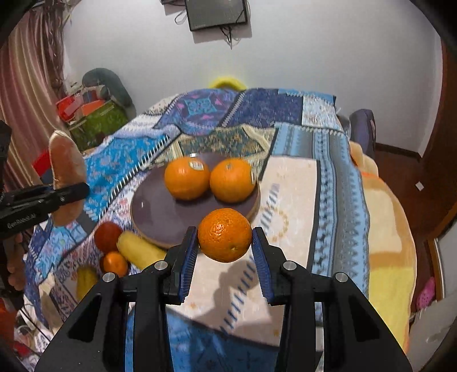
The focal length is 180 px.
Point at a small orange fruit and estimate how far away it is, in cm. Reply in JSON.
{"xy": [224, 233], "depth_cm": 10.6}
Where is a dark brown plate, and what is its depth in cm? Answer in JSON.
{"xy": [162, 219], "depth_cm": 24.0}
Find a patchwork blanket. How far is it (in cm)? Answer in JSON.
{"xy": [313, 212], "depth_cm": 21.7}
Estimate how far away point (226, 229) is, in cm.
10.7
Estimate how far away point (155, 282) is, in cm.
6.2
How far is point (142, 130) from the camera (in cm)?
47.0
